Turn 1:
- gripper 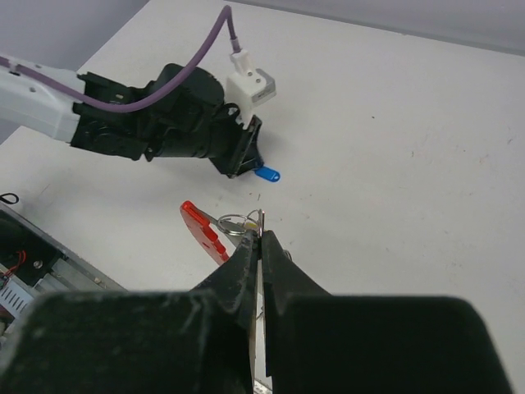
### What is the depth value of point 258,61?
27.4 inches.

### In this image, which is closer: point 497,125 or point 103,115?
Point 103,115.

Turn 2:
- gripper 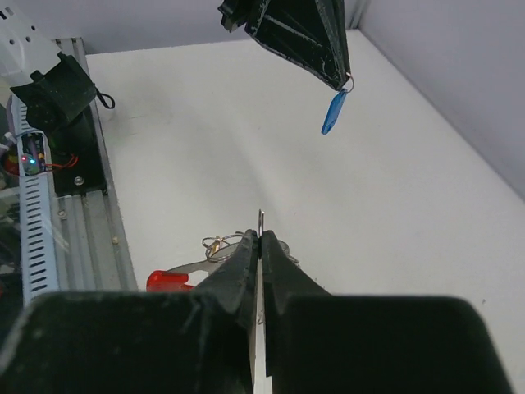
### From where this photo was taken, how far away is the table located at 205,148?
22.0 inches.

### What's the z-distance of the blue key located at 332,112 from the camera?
10.6 inches.

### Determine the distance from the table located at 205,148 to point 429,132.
18.9 inches.

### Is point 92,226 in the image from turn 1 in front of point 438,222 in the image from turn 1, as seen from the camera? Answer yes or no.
No.

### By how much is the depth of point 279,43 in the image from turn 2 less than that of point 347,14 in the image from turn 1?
18.7 inches.

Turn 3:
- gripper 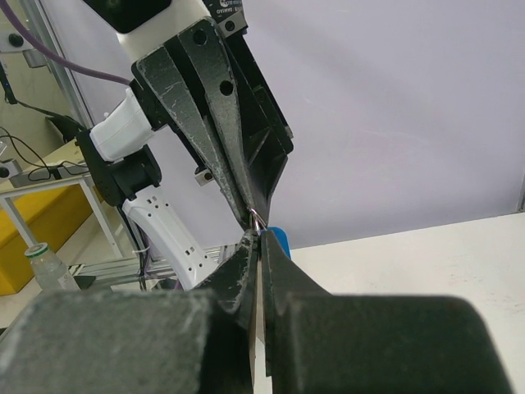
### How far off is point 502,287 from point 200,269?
21.9 inches.

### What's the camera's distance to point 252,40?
25.2 inches.

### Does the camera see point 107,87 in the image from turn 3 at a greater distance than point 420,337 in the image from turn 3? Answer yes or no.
Yes.

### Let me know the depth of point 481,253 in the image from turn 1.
17.2 inches.

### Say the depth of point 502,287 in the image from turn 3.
23.3 inches.

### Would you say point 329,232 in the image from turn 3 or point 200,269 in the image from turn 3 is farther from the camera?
Point 329,232 in the image from turn 3.

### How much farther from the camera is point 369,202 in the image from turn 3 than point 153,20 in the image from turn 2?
4.3 inches.

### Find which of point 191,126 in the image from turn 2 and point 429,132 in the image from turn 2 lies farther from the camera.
Point 429,132 in the image from turn 2.

